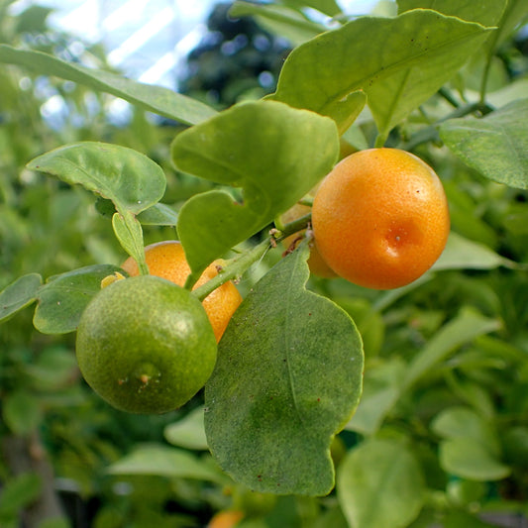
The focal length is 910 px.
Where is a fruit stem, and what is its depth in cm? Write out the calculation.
Location: (251, 257)
Endpoints: (195, 295), (310, 214)
Apparent size = √((310 - 195)² + (295 - 214)²) = 141 px
True size ≈ 3.8 cm
Distance from the camera = focal length × true size / apparent size = 910 × 3.8 / 141 = 24.5 cm
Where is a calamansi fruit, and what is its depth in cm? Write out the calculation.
Location: (146, 345)
Endpoints: (86, 307), (204, 382)
Apparent size = √((204 - 86)² + (382 - 307)²) = 140 px
True size ≈ 3.2 cm
Distance from the camera = focal length × true size / apparent size = 910 × 3.2 / 140 = 20.8 cm
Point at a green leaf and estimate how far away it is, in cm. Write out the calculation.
Location: (282, 385)
Endpoints: (268, 490), (302, 245)
Apparent size = √((302 - 268)² + (490 - 245)²) = 247 px
True size ≈ 5.8 cm
Distance from the camera = focal length × true size / apparent size = 910 × 5.8 / 247 = 21.4 cm
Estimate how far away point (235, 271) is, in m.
0.238
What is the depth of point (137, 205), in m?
0.248
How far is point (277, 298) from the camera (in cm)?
22.8
